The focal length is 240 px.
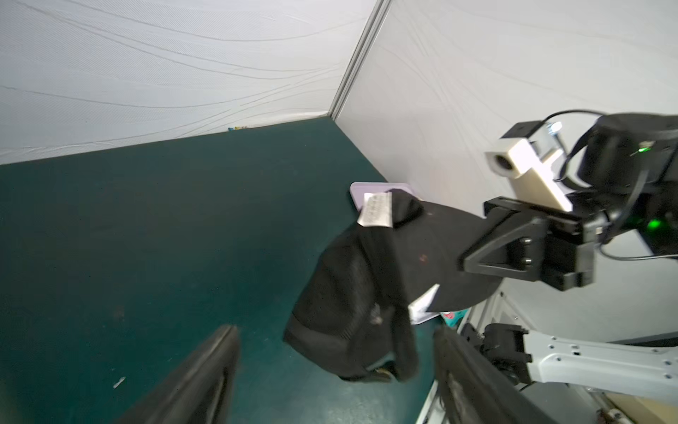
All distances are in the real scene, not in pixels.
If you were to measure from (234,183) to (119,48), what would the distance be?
0.895ft

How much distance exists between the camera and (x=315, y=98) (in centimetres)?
78.9

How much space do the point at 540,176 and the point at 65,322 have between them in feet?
1.850

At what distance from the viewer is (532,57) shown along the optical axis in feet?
1.697

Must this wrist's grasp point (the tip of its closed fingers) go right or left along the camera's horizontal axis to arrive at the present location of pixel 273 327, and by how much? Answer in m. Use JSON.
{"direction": "left", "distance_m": 0.106}

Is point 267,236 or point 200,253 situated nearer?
point 200,253

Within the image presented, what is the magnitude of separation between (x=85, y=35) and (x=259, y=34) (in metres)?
0.288

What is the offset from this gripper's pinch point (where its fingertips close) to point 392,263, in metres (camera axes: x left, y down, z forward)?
(-0.041, -0.011, 0.076)

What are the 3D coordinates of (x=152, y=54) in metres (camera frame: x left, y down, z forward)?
(0.323, -0.248, 0.418)

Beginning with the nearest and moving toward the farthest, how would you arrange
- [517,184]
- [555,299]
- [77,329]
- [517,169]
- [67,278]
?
[517,169] < [517,184] < [77,329] < [67,278] < [555,299]

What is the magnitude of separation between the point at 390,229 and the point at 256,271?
1.127 ft

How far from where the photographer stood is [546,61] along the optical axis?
0.506m

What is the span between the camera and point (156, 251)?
39.6 cm

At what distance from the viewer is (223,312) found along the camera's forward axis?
1.273ft

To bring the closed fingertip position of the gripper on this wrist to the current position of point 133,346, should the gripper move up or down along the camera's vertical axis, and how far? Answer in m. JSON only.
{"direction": "down", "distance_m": 0.130}

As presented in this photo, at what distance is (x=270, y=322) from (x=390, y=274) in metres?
0.315

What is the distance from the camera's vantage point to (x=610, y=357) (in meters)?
0.366

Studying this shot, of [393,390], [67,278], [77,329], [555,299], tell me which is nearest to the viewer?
[77,329]

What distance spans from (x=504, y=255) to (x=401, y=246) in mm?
124

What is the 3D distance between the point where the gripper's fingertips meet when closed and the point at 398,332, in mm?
100

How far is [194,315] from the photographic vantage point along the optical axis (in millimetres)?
370

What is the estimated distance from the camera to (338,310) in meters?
0.184

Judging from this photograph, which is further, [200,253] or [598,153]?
[200,253]

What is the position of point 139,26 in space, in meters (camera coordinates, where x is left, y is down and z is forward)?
(0.315, -0.268, 0.381)

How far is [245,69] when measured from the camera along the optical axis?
1.825 ft

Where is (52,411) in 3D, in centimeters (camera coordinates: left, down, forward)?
(31.6, 21.8, 26.6)

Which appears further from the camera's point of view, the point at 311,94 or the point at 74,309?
the point at 311,94
